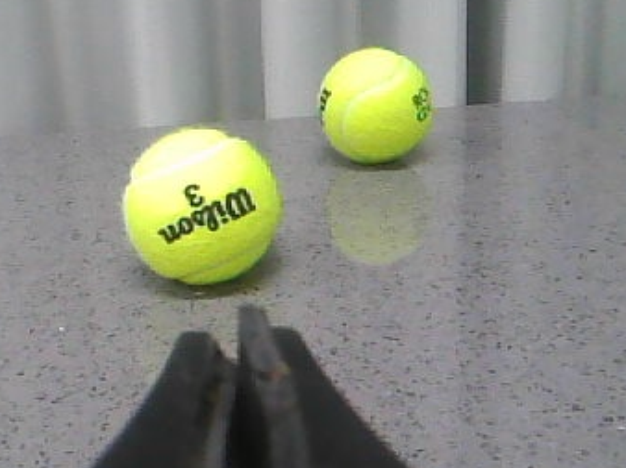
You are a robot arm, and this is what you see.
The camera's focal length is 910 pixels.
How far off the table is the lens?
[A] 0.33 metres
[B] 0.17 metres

B

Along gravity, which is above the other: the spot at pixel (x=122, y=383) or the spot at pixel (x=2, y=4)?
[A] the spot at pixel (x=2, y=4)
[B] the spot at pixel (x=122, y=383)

A

